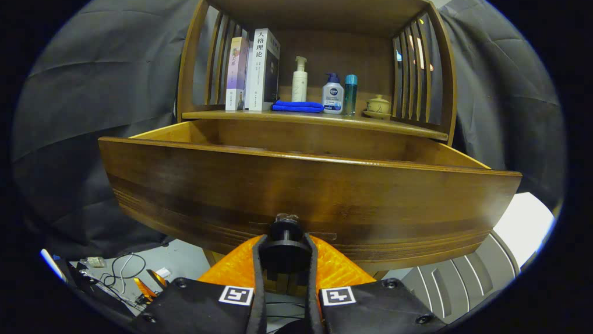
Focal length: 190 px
Where along the depth axis is pixel column 369, row 98, counting from the camera?
a: 95 cm
b: 56 cm
Answer: b
Find the depth of the wooden drawer at column 309, row 195.
a: 32 cm
b: 21 cm
c: 49 cm
d: 14 cm
Answer: d
How far is the small lidded cup at column 378, row 104 from where the picture was taken?
a: 27 cm
b: 15 cm
c: 48 cm
Answer: c
How far from the camera would you say the folded blue cloth at column 297, row 106 is?
a: 46 cm
b: 161 cm
c: 24 cm
d: 86 cm
Answer: a
The tabletop at column 408, row 126 — depth?
a: 103 cm
b: 56 cm
c: 30 cm
Answer: c
Between the tabletop at column 408, row 126 and the small lidded cup at column 378, row 104, how far is it?
a: 21 cm
b: 78 cm
c: 149 cm
d: 41 cm
Answer: a
Can you tell how far pixel column 233, row 209 is from the camera?
a: 15 cm
b: 10 cm
Answer: a
the depth at pixel column 340, row 111?
a: 50 cm
b: 103 cm
Answer: a
